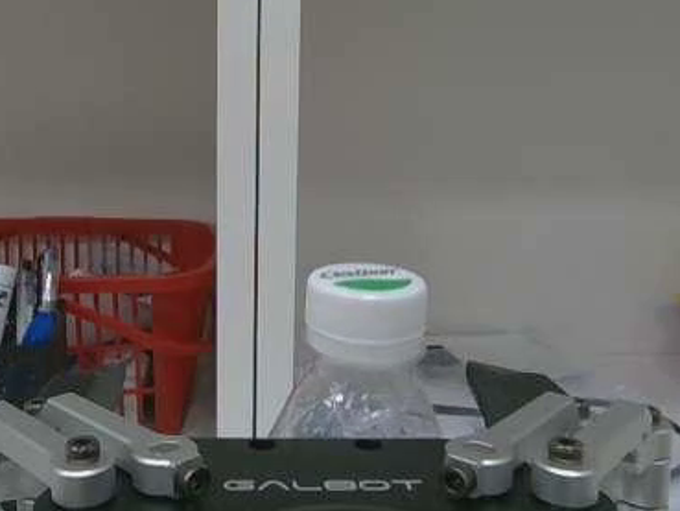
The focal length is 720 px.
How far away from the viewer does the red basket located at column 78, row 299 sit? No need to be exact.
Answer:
approx. 40 cm
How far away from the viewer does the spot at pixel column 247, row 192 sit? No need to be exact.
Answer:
approx. 34 cm
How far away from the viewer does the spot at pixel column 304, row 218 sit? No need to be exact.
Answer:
approx. 59 cm
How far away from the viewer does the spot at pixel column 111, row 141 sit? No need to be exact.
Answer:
approx. 55 cm
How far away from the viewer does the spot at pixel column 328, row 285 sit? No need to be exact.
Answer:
approx. 19 cm
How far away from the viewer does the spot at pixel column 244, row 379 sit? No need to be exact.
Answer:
approx. 36 cm
